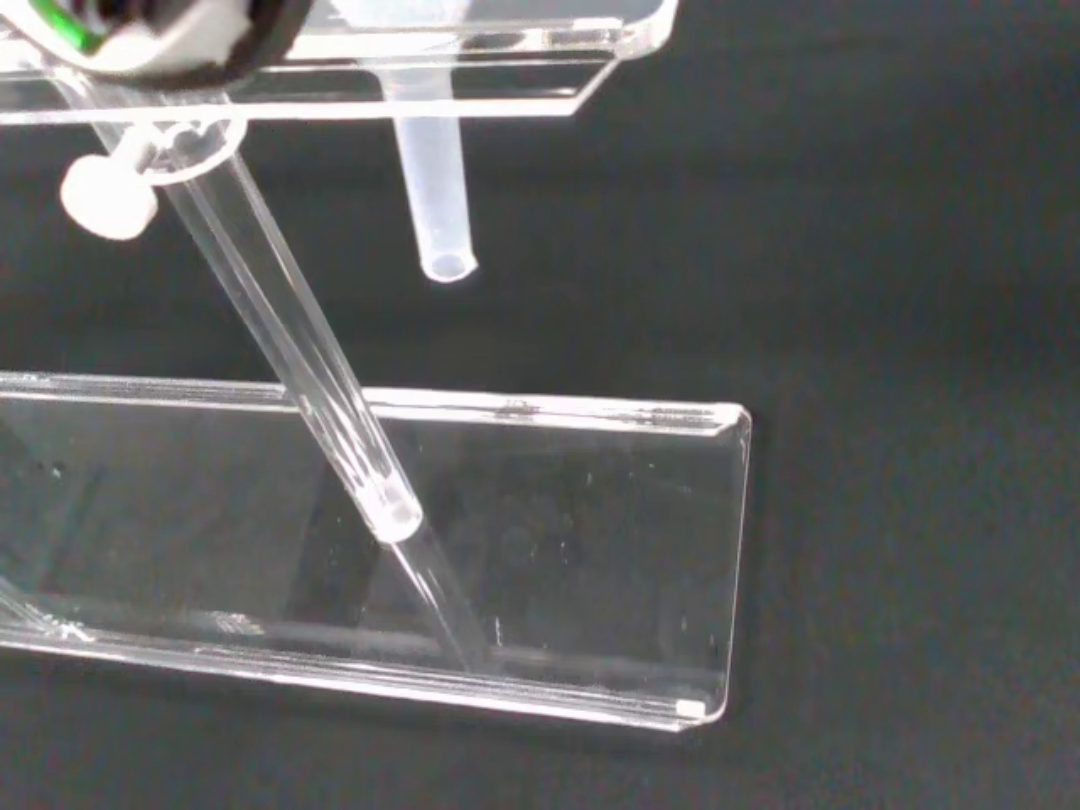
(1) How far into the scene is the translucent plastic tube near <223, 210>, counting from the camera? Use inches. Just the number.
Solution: 7.9
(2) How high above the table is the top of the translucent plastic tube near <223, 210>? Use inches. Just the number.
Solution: 5.5
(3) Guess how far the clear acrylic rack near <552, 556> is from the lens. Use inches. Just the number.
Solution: 11.5
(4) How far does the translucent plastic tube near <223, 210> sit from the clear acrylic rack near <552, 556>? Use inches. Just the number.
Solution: 5.4
